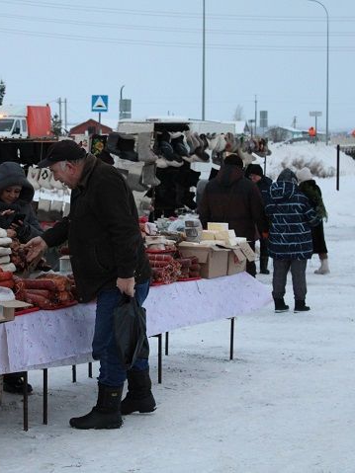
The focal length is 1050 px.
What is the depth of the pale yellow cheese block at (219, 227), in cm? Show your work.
Endpoints: (207, 226), (228, 227)
Actual size ~ 20.2 cm
Size in the image = sqrt((228 - 207)**2 + (227 - 226)**2) = 21 px
Distance = focal length * actual size / size in the image = 1050 * 20.2 / 21 = 1010.0 cm
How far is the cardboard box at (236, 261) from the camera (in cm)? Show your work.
Endpoints: (232, 249), (232, 274)
Actual size ~ 22.6 cm
Size in the image = 274 - 249 = 25 px
Distance = focal length * actual size / size in the image = 1050 * 22.6 / 25 = 949.2 cm
